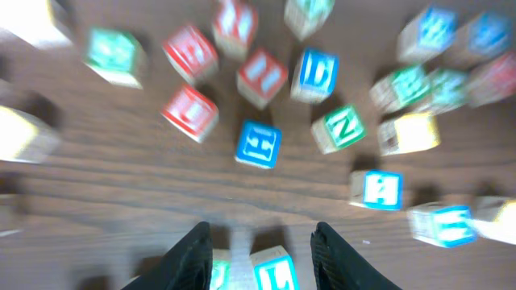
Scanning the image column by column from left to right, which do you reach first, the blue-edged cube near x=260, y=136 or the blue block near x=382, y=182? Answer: the blue-edged cube
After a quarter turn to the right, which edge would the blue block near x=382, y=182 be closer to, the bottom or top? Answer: bottom
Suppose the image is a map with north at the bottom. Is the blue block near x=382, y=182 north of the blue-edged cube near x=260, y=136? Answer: yes
